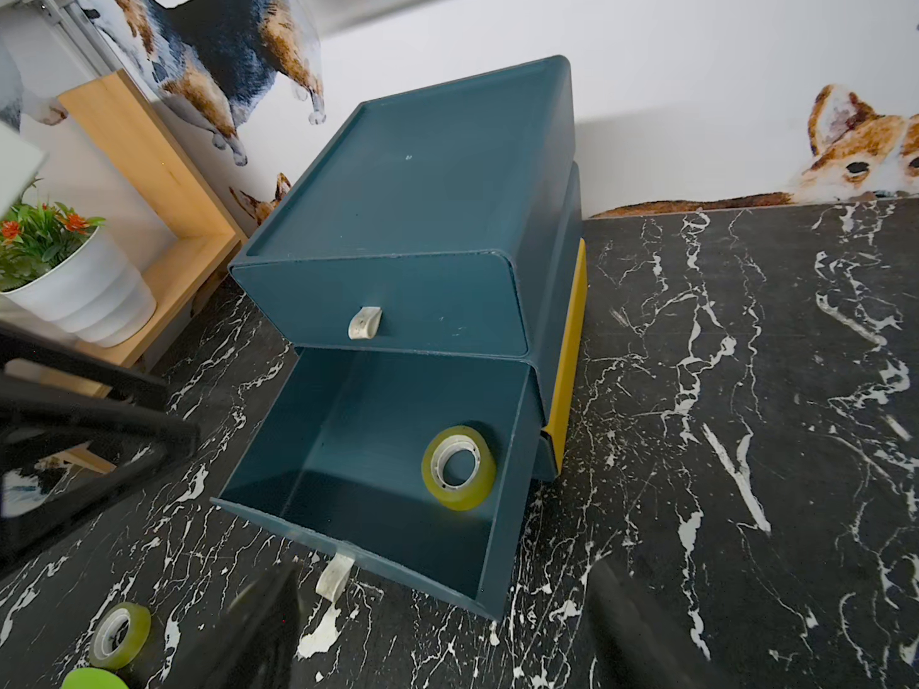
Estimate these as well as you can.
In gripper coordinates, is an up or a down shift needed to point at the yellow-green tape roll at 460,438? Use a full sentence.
In the gripper frame, the vertical direction toward the yellow-green tape roll at 460,438 is down.
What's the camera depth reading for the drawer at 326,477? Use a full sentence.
Relative to the camera, the drawer at 326,477 sits at a depth of 12.9 inches.
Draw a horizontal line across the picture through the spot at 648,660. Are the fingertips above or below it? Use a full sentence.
In the picture, the fingertips are above the spot at 648,660.
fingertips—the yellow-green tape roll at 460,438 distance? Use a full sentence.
The gap from the gripper tips to the yellow-green tape roll at 460,438 is around 7.8 inches.
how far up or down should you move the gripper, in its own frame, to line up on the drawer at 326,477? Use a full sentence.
The TCP, moving up or down in the end effector's frame to center on the drawer at 326,477, needs to go 5.8 inches down.
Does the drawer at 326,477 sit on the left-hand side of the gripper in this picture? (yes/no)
Yes.
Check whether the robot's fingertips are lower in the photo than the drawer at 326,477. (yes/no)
Yes.
